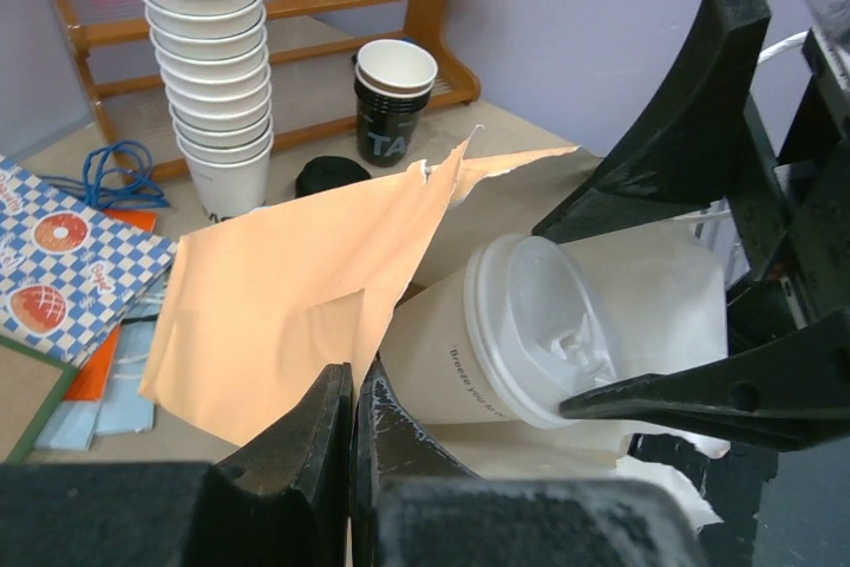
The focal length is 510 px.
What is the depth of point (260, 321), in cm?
19.7
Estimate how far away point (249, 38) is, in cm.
37.9
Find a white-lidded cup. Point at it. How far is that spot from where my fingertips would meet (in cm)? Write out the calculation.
Where the fingertips would meet: pixel (356, 374), depth ≈ 14.8 cm
White-lidded cup: pixel (495, 349), depth ≈ 20.1 cm
Ahead = object depth - fingertip depth = 20.1 - 14.8 = 5.3 cm
Right of the fingertips ≈ 5.2 cm
Down from the fingertips ≈ -0.1 cm
Distance = √(ahead² + right² + down²) = √(5.3² + 5.2² + (-0.1)²) = 7.4 cm
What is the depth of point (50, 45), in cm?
56.1
